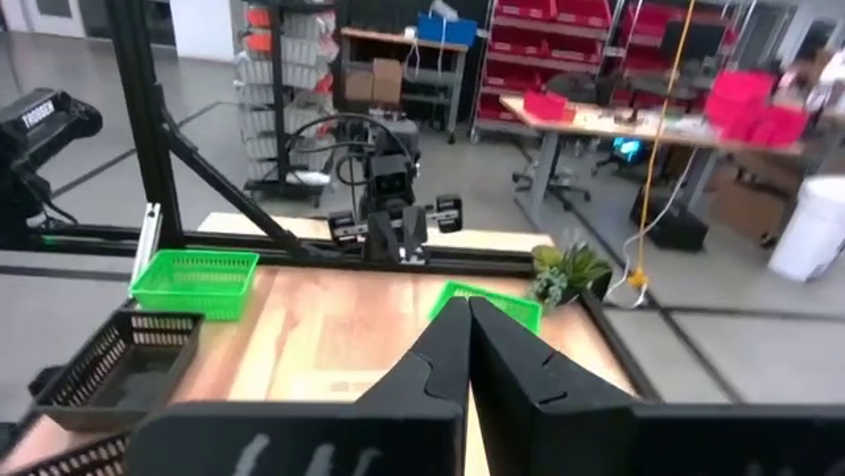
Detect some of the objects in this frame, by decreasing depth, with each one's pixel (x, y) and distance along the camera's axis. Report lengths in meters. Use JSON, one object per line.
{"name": "red storage bin", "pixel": [490, 107], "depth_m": 4.124}
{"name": "red storage bin", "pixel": [497, 74], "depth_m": 3.970}
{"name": "wooden desk", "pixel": [452, 77], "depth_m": 3.886}
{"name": "red storage bin", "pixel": [567, 48], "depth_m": 3.871}
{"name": "red storage bin", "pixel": [505, 40], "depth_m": 3.830}
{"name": "blue bin", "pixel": [429, 28], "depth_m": 3.617}
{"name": "computer monitor", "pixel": [703, 40], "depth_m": 3.299}
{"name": "office chair", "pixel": [573, 86], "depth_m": 2.948}
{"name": "wooden desk", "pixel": [589, 119], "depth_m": 2.485}
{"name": "white trash can", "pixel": [813, 237], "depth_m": 2.420}
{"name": "red storage bin", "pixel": [732, 93], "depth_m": 2.319}
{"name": "green plastic basket", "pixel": [217, 284], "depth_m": 0.651}
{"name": "wooden desk", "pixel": [303, 333], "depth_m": 0.605}
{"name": "black plastic basket", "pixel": [132, 365], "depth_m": 0.517}

